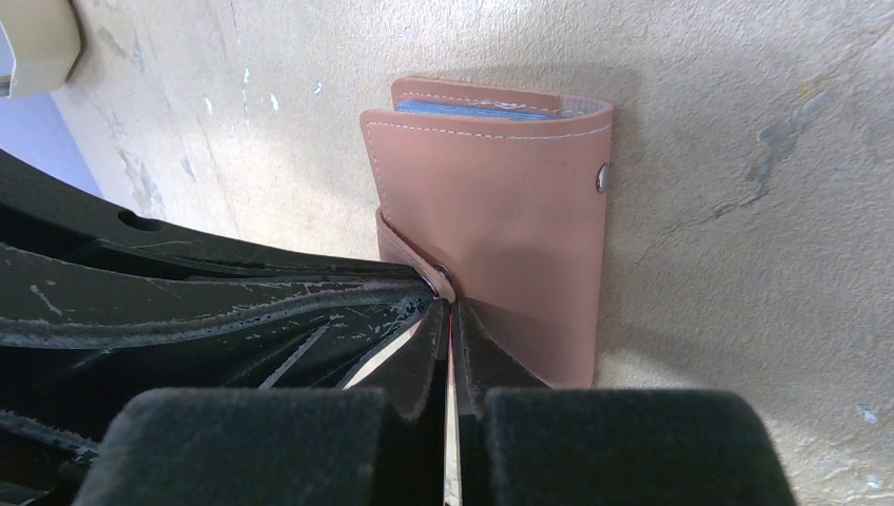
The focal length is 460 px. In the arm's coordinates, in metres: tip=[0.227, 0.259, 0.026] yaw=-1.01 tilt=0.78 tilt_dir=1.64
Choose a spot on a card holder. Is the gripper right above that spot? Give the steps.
Card holder: pixel (488, 155)
Spot straight below the gripper: (487, 282)
Error right in the image ≈ 0.012 m
Error up in the image ≈ 0.053 m
Image right, in the arm's axes = (cos(yaw), sin(yaw)) = (cos(-1.01), sin(-1.01)) = (0.532, -0.847)
Image up, in the arm's axes = (-sin(yaw), cos(yaw)) = (0.847, 0.532)
Move = error right · image right + error up · image up = 0.012 · (0.532, -0.847) + 0.053 · (0.847, 0.532) = (0.051, 0.018) m
Target = tip + move = (0.227, 0.259) + (0.051, 0.018) = (0.278, 0.277) m
Distance to move = √(0.051² + 0.018²) = 0.054 m
Lined up (within 0.02 m)? 0.054 ≥ 0.02, so no
